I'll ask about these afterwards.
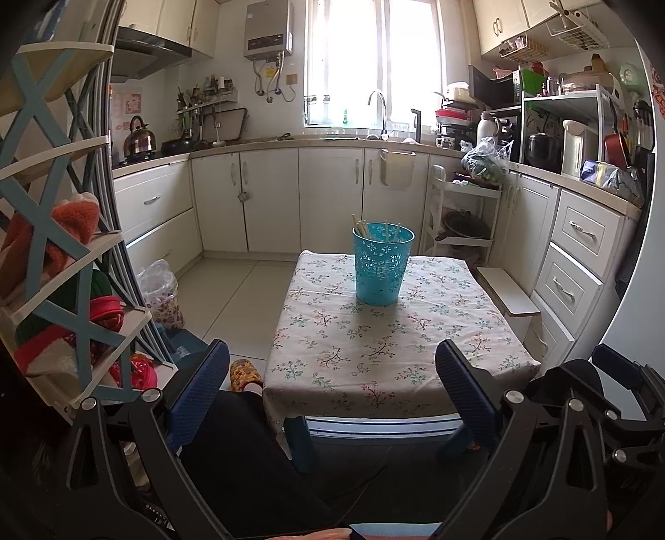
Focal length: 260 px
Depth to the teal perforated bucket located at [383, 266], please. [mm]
519

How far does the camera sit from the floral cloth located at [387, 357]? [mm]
428

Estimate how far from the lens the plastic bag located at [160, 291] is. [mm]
925

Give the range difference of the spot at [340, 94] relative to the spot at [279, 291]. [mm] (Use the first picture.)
254

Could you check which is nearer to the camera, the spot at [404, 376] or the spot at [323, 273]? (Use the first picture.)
spot at [404, 376]

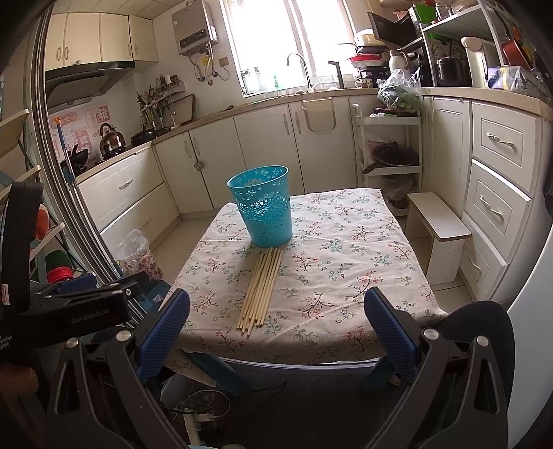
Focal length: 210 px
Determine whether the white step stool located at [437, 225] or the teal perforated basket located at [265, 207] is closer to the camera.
teal perforated basket

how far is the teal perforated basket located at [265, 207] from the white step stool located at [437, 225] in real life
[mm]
693

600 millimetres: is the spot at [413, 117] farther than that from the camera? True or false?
true

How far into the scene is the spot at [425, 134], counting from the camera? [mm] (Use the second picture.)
832

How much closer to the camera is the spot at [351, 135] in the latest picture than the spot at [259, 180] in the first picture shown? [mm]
276

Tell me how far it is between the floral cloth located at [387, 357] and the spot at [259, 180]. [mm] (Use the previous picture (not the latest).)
1347

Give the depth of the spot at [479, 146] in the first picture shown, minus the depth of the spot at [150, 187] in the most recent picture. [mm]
-392

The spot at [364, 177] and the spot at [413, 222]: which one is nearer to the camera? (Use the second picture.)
spot at [413, 222]

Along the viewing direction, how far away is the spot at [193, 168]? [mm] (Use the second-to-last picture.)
1425

